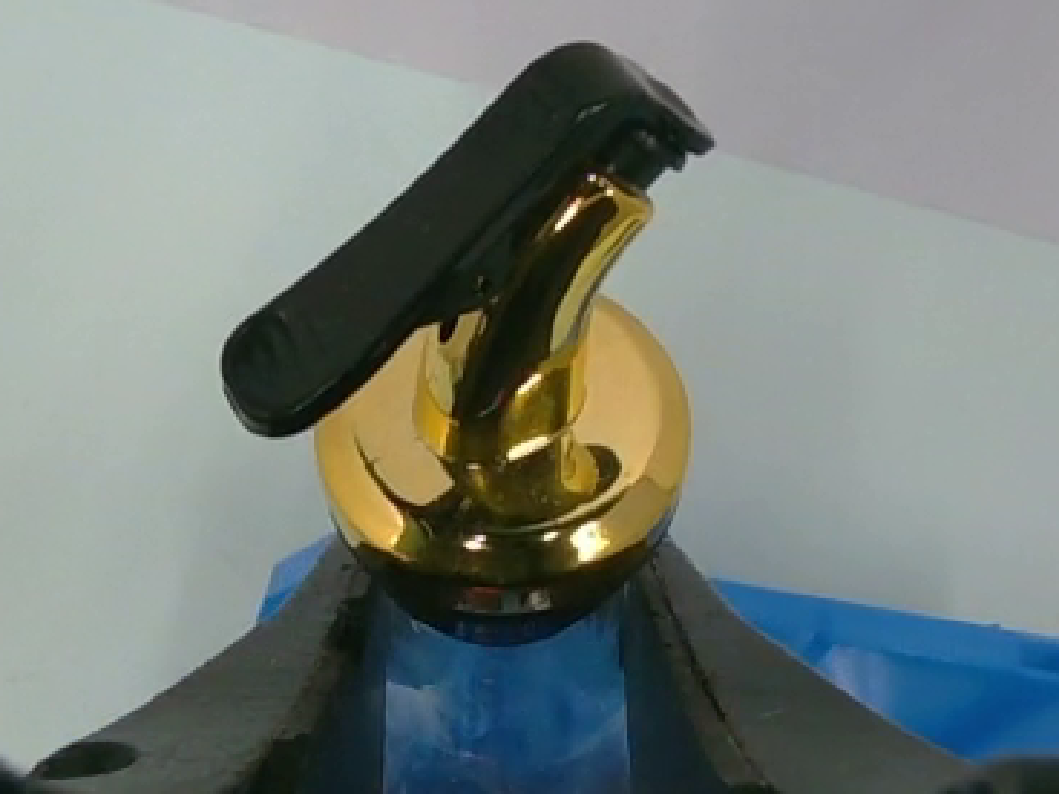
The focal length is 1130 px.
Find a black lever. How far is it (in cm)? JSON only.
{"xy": [582, 113], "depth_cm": 8.9}
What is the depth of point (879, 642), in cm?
26.4
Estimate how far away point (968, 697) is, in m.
0.281
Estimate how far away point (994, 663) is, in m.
0.261
